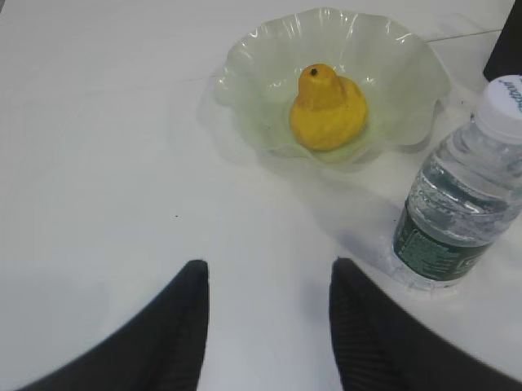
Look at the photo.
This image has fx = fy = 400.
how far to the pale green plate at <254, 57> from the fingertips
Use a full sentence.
The separation between the fingertips and the pale green plate at <254, 57> measures 14.1 inches.
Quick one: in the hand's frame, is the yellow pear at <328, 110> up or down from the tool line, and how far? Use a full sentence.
From the hand camera's perspective, the yellow pear at <328, 110> is offset from the gripper centerline by 0.2 inches up.
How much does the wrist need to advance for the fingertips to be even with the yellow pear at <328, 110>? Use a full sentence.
For the fingertips to be even with the yellow pear at <328, 110>, the arm must advance 10.1 inches.
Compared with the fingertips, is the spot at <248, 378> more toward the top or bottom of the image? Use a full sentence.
The spot at <248, 378> is closer to the bottom edge than the fingertips.
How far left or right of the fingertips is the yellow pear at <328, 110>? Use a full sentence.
The lateral offset of the yellow pear at <328, 110> from the gripper fingertips is 2.2 inches right.
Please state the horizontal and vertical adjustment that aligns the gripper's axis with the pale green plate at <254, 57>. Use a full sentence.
The alignment correction needed for the pale green plate at <254, 57> in the end effector's frame is 0.5 inches left and 1.7 inches up.
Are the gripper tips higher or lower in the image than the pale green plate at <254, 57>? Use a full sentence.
In the image, the gripper tips appear lower than the pale green plate at <254, 57>.
